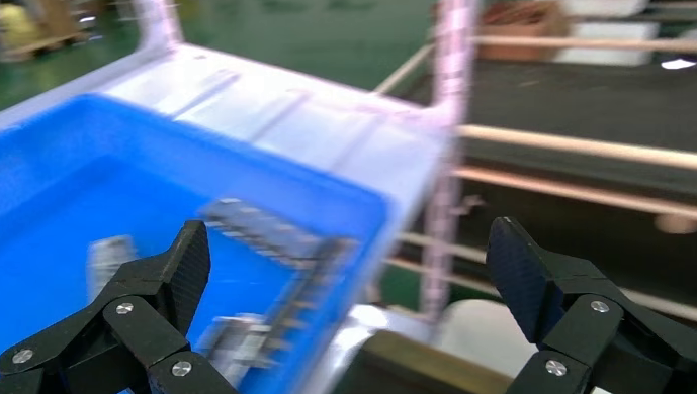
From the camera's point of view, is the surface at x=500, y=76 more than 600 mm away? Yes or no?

Yes.

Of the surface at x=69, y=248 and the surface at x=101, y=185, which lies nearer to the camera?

surface at x=69, y=248

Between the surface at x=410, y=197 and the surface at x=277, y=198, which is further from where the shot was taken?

surface at x=410, y=197

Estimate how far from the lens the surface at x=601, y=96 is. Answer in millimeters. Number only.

1302

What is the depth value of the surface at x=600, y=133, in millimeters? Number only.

1138

